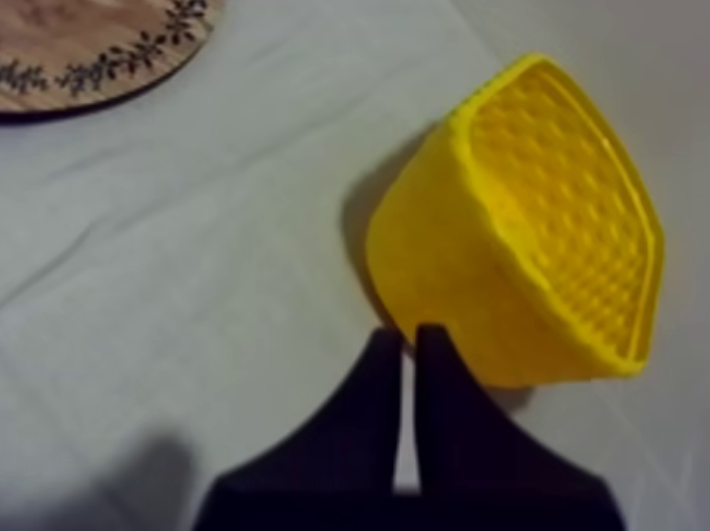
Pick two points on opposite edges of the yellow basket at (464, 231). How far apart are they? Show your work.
Physical span ≈ 15.6 cm
Edges: (434, 132), (615, 374)
Apparent span = sqrt((615 - 434)^2 + (374 - 132)^2) = 302 px
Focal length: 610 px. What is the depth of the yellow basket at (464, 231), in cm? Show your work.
Distance from the camera = focal length * physical span / apparent span = 610 * 15.6 / 302 = 31.5 cm
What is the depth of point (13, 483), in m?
0.17
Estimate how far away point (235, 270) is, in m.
0.29
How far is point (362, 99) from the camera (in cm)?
42.3
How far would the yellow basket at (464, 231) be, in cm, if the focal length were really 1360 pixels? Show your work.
Distance from the camera = focal length * physical span / apparent span = 1360 * 15.6 / 302 = 70.3 cm
